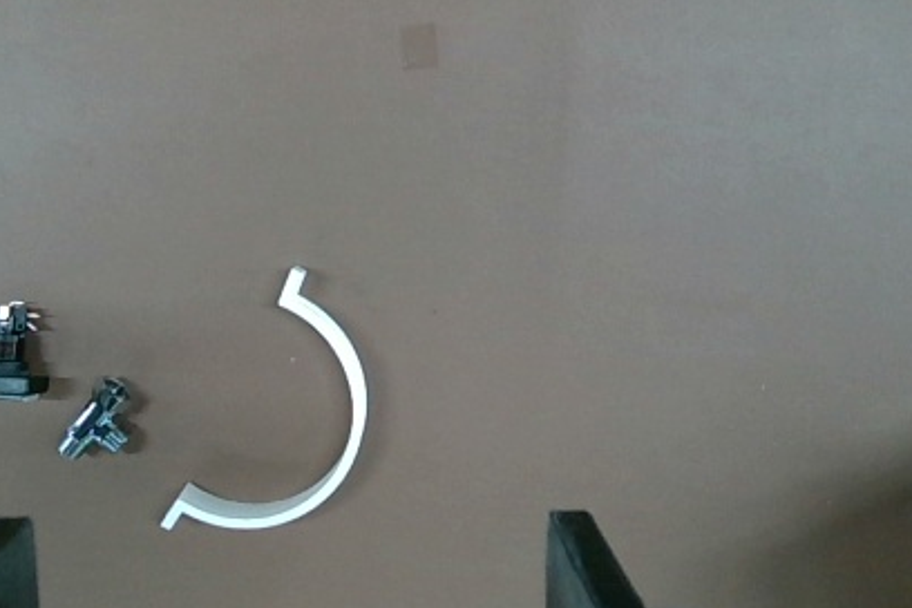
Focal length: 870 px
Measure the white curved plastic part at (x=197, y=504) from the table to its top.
0.018 m
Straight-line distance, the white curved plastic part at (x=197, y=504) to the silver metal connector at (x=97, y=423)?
0.086 m
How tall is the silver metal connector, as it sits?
0.018 m
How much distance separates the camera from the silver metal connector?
0.579 m
